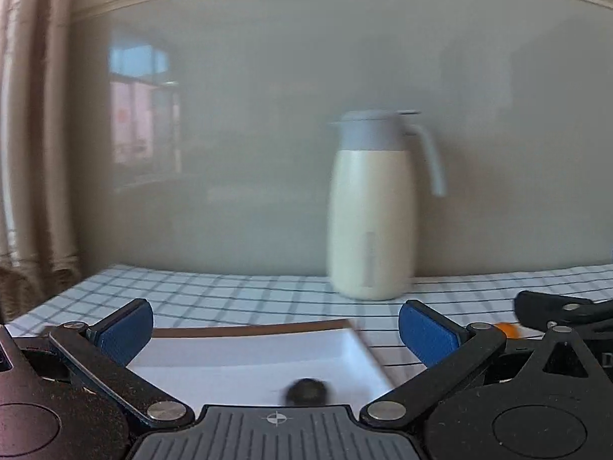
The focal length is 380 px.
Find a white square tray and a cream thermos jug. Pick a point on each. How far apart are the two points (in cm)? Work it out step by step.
White square tray: at (257, 355), depth ≈ 36.7 cm
Cream thermos jug: at (370, 211), depth ≈ 50.9 cm
Difference in the image plane ≈ 21.1 cm
Depth difference = 50.9 - 36.7 = 14.2 cm
Total distance = √(difference in the image plane² + depth difference²) = √(21.1² + 14.2²) = 25.4 cm
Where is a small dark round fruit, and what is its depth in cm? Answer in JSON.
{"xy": [307, 390], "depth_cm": 28.7}
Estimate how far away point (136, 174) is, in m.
0.696
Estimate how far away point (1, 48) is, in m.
0.553
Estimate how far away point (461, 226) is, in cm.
60.2
